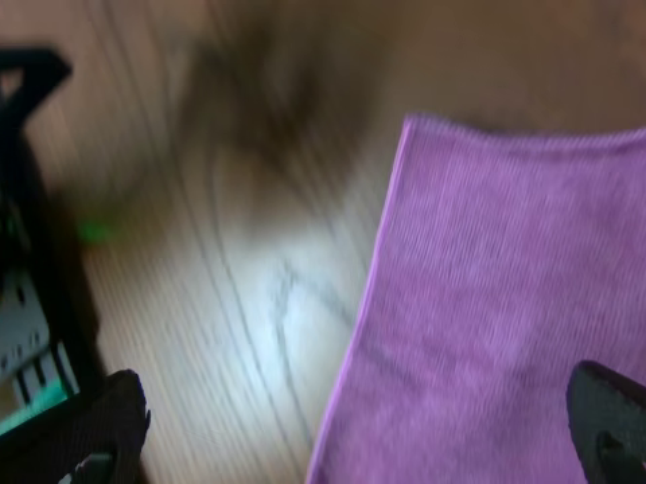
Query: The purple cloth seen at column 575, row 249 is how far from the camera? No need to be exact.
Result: Somewhere near 218 mm.
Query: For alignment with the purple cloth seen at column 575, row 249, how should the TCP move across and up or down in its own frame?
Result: The gripper should go 114 mm right and 24 mm down.
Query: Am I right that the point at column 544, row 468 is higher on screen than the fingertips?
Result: No.
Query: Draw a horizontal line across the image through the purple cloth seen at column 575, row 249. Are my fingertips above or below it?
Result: The fingertips appear below the purple cloth seen at column 575, row 249 in the image.
